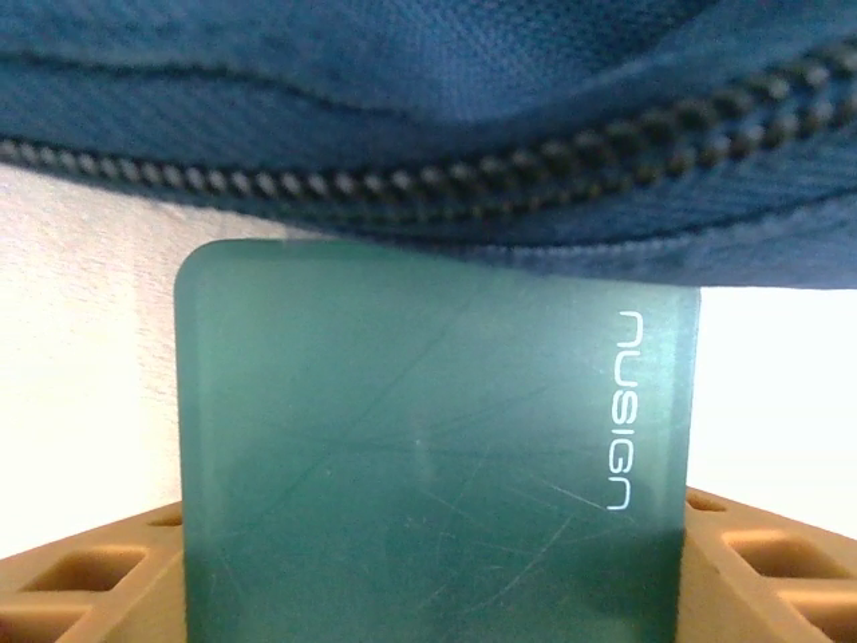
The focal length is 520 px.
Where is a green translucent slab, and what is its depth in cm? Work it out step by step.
Position in the image: (429, 456)
Opposite edges: (181, 441), (688, 441)
Size in the image = 688 - 181 = 507 px
Physical size ≈ 6.4 cm
Depth = focal length · physical size / size in the image = 520 · 6.4 / 507 = 6.6 cm
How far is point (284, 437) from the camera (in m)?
0.065
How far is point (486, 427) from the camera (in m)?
0.064
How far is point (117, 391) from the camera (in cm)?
9.5
